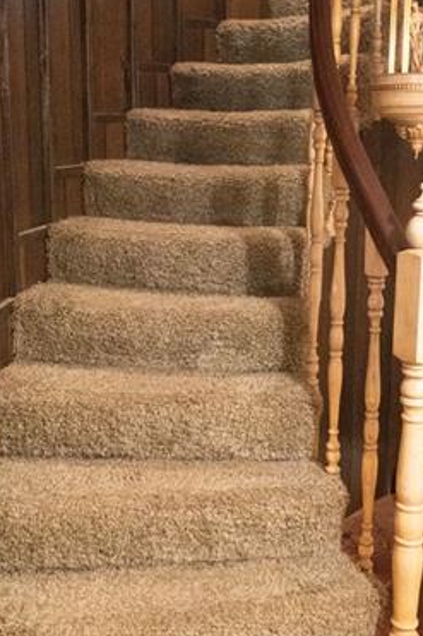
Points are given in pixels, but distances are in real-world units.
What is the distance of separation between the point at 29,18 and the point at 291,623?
6.08ft

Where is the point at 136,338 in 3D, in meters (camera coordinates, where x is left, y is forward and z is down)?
(0.21, 2.39, 0.06)

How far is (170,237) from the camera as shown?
2.61 metres

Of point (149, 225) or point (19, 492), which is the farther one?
point (149, 225)

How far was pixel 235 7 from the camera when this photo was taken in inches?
141

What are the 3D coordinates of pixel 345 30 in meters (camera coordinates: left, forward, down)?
(-0.43, 2.71, -0.93)

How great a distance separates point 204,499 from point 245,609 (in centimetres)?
26

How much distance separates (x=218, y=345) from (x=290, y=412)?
30 cm

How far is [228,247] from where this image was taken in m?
2.57

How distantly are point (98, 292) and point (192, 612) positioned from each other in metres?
1.05

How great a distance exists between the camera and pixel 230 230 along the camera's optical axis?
2662 millimetres

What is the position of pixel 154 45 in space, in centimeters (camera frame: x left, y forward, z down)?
(22, 325, -105)

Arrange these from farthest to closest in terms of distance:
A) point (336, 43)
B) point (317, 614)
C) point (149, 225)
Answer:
point (149, 225) → point (336, 43) → point (317, 614)

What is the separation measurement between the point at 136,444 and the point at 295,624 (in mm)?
592

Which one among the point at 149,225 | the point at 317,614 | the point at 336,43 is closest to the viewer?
the point at 317,614

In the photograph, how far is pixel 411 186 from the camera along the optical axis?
9.92ft

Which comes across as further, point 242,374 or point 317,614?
point 242,374

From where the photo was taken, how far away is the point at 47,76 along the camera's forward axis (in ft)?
8.75

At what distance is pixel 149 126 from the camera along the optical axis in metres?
3.07

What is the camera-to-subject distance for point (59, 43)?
273 centimetres

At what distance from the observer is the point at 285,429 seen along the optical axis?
224 centimetres

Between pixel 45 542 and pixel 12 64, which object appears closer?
pixel 45 542

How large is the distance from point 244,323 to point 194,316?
0.46 feet
